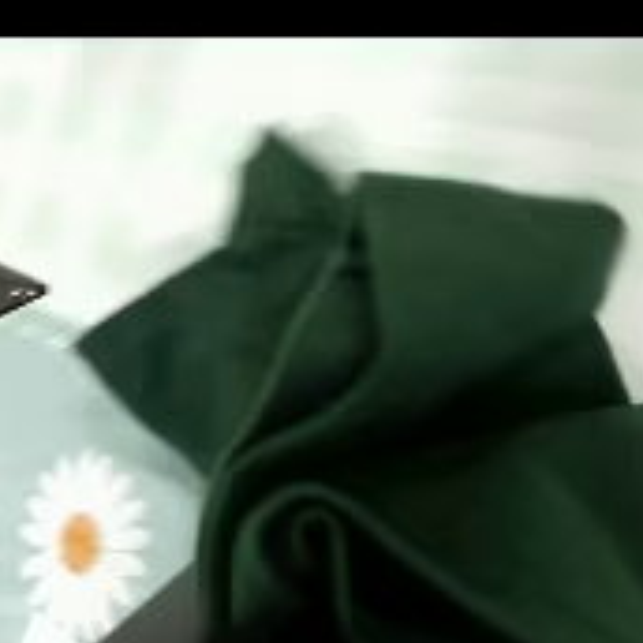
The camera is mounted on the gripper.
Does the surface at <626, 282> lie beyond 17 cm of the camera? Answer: yes
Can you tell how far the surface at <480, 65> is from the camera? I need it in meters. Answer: Estimated at 0.448 m.
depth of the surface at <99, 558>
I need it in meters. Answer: About 0.530 m from the camera.
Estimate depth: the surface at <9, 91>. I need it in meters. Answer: 0.676 m.
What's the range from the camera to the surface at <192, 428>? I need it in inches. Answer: About 19.4 in.
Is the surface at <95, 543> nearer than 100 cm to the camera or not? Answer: yes
